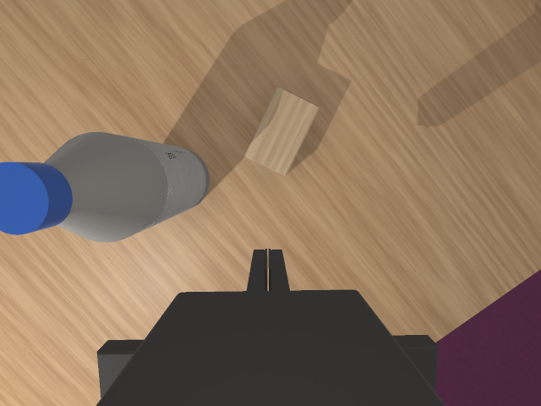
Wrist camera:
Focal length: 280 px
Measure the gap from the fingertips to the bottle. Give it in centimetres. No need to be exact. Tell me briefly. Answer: It measures 10cm.
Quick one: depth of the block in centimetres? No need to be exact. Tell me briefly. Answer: 24cm, roughly.
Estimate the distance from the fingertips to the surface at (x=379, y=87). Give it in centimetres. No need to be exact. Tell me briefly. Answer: The gap is 22cm.
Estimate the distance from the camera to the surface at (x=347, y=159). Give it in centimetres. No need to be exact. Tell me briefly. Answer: It's roughly 28cm from the lens.
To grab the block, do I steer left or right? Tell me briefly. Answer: Going by the photo, right.
